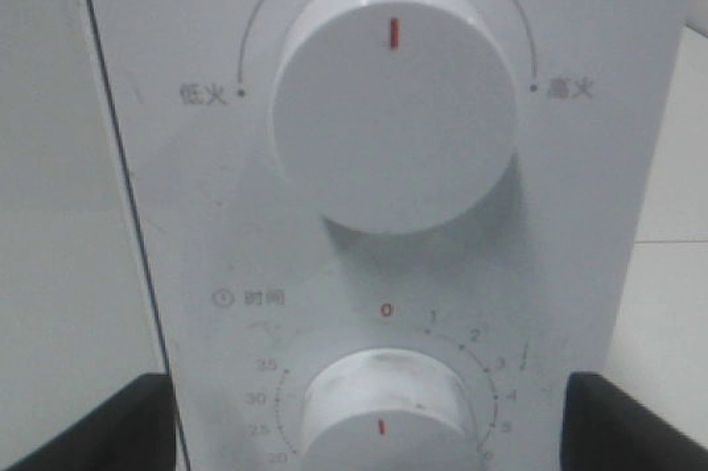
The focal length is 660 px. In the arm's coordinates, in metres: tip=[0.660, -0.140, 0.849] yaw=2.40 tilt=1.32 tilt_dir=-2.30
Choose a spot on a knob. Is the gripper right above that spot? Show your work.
Knob: at (391, 107)
Spot straight below the gripper: (371, 443)
Error right in the image: about 0.004 m
Error up in the image: about 0.008 m
Image right, in the arm's axes = (cos(yaw), sin(yaw)) = (cos(2.40), sin(2.40)) = (-0.737, 0.675)
Image up, in the arm's axes = (-sin(yaw), cos(yaw)) = (-0.675, -0.737)
Move = error right * image right + error up * image up = 0.004 * (-0.737, 0.675) + 0.008 * (-0.675, -0.737) = (-0.008, -0.003) m
New position = tip + move = (0.660, -0.140) + (-0.008, -0.003) = (0.652, -0.143) m
Distance to move = sqrt((-0.008)^2 + (-0.003)^2) = 0.009 m
Lined up (within 0.02 m)? 0.009 < 0.02, so yes
